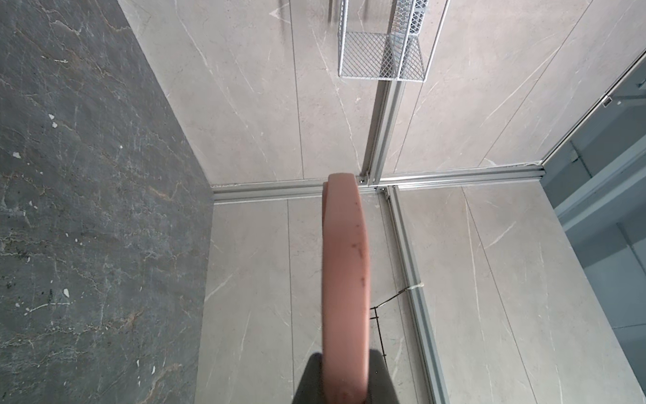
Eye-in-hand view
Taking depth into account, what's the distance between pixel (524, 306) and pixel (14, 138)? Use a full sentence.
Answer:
The distance from pixel (524, 306) to pixel (14, 138) is 36.1 in.
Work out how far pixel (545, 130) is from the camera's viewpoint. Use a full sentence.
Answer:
Pixel (545, 130) has a depth from the camera of 30.7 in.
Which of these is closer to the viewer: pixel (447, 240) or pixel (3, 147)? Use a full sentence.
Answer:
Depth-wise, of pixel (447, 240) and pixel (3, 147), the nearer is pixel (3, 147).
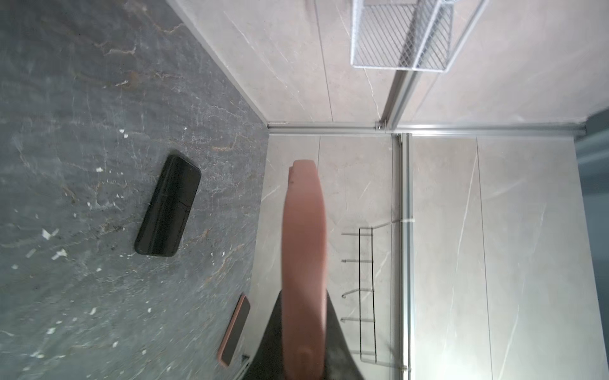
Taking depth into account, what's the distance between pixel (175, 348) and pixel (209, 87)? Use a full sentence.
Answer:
The distance from pixel (175, 348) to pixel (209, 87) is 18.3 in.
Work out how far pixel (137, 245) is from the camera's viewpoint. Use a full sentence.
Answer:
Pixel (137, 245) has a depth from the camera of 11.8 in.
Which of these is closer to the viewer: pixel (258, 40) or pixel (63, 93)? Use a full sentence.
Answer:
Depth-wise, of pixel (258, 40) and pixel (63, 93), the nearer is pixel (63, 93).
